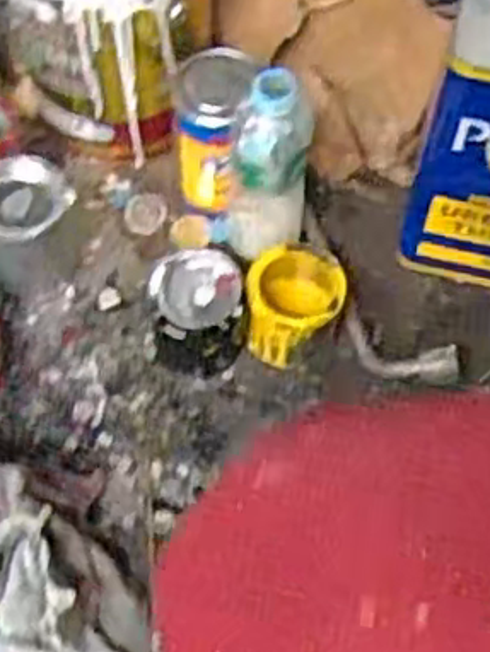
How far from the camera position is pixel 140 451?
2.626ft

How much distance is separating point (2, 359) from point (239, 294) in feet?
0.643

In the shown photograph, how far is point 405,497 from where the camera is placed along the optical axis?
36.2 cm

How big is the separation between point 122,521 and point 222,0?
16.22 inches

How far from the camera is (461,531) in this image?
358 millimetres

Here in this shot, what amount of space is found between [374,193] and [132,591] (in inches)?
15.54

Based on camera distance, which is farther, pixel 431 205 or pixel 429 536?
pixel 431 205

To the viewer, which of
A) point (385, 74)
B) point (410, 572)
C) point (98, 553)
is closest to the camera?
point (410, 572)

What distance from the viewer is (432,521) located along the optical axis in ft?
1.181

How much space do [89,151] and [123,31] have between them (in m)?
0.142

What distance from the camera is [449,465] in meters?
0.364

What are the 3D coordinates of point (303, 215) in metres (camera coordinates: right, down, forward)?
(0.048, -0.091, 0.854)

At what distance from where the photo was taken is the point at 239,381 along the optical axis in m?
0.831

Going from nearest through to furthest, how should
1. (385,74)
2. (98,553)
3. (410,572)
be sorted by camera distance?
(410,572) < (98,553) < (385,74)

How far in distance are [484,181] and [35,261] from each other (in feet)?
1.197

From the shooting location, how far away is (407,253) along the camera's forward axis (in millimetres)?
858

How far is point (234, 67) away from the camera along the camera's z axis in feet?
2.611

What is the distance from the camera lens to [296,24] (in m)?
0.824

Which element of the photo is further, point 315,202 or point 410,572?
point 315,202

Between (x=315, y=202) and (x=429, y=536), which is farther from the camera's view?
(x=315, y=202)

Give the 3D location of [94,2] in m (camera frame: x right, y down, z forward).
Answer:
(-0.109, -0.235, 0.744)

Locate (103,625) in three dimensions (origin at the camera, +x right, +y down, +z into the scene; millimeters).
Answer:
(-96, 201, 721)

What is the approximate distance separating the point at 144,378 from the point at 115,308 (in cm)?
6.7
